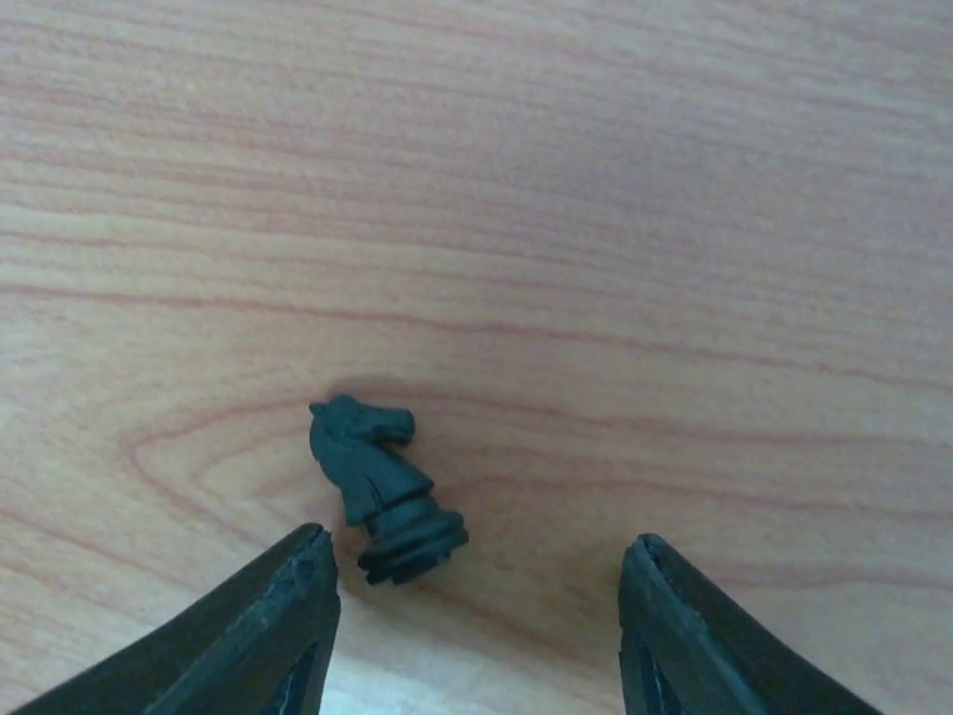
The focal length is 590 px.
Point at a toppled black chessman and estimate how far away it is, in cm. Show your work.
Pixel: (384, 490)
Edge pixels: (350, 396), (423, 573)
Size in pixels = √((423 - 350)² + (573 - 396)²) = 191 px
Real size ≈ 3.1 cm
Depth = focal length × real size / size in pixels = 590 × 3.1 / 191 = 9.6 cm
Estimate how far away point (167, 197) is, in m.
0.104
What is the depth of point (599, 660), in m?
0.097
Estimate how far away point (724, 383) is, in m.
0.098
